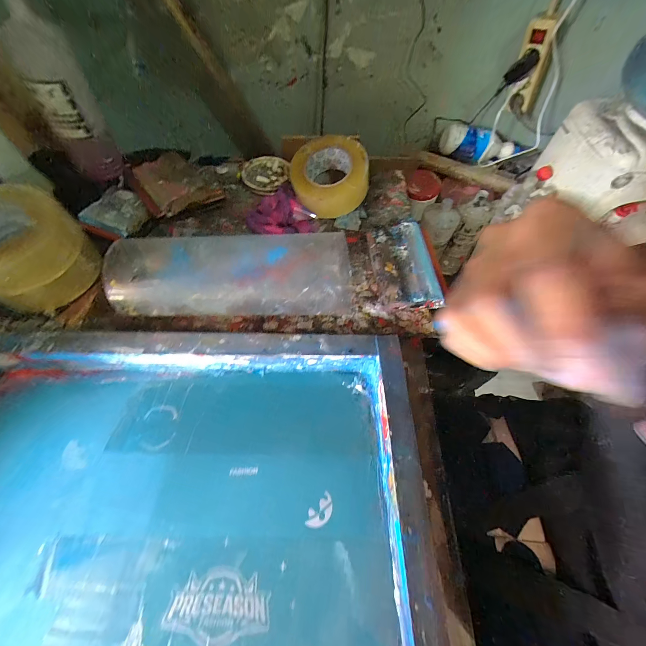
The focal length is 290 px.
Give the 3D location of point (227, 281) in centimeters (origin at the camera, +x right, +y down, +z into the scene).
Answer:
(-11.9, -5.2, 36.6)

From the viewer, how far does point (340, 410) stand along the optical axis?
0.365 m

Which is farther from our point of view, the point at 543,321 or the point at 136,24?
the point at 136,24

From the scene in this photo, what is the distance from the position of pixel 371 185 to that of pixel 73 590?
672 mm

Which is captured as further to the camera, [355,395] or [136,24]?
[136,24]

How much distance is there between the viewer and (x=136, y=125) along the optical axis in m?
0.847

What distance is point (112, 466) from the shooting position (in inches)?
12.67

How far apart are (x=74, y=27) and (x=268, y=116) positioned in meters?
0.444

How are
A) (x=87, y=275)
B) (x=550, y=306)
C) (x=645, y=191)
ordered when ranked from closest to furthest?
(x=550, y=306) < (x=87, y=275) < (x=645, y=191)

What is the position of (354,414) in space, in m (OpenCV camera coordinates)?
(0.039, 0.113, 0.361)

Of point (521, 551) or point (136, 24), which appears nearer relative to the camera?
point (521, 551)

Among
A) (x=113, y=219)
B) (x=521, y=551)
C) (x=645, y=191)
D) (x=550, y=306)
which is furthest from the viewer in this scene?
(x=645, y=191)

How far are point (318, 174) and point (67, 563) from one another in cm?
62.4

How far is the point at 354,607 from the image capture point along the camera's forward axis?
275 millimetres

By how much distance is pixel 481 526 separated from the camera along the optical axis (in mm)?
355

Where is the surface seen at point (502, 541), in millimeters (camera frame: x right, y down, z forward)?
(208, 253, 339)

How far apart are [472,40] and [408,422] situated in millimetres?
829

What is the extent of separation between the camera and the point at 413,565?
26.4 cm

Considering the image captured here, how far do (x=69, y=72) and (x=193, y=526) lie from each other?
0.626m

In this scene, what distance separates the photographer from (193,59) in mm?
673

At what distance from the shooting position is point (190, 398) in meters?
0.365

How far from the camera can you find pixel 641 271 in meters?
0.125

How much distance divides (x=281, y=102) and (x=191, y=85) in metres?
0.223
